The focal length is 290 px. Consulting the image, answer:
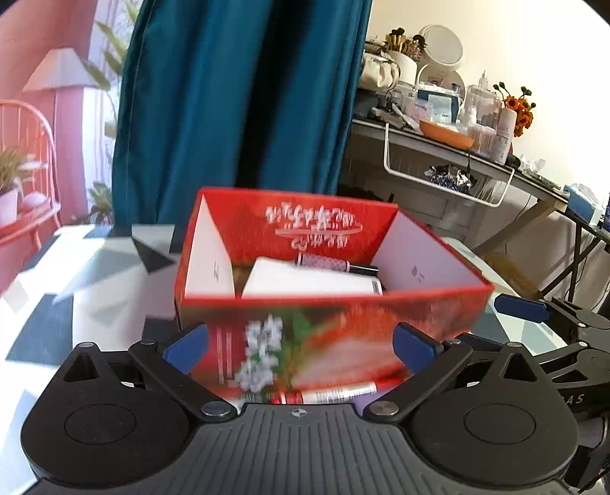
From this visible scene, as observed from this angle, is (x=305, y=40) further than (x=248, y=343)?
Yes

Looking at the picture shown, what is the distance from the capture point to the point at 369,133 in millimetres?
645

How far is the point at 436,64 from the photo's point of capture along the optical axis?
0.80 meters

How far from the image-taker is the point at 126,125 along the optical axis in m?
0.37

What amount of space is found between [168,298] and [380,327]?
0.27m

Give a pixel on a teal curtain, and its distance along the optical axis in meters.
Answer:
(236, 103), 0.423 meters

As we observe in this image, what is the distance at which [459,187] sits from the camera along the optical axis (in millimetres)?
670

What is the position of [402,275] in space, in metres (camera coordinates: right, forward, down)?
(0.149, 0.393, 0.027)

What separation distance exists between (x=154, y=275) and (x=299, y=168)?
0.34 metres

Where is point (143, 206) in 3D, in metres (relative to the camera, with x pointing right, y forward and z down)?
(-0.310, 0.499, -0.101)

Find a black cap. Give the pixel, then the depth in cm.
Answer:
(363, 269), 42.1 cm

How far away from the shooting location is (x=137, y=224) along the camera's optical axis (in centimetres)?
51.0

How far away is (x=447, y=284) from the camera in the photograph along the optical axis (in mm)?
314

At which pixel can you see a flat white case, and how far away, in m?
(309, 282), 0.366 m

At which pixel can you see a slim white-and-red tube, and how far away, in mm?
[328,396], 248 mm

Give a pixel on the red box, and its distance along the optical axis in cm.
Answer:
(328,316), 20.2 cm

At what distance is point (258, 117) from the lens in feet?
1.61

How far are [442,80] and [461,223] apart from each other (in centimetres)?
64.7

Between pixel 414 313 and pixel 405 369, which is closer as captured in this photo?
pixel 414 313

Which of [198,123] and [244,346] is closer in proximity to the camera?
[244,346]

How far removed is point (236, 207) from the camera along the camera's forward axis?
1.217 ft

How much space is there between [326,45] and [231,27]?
0.17 meters
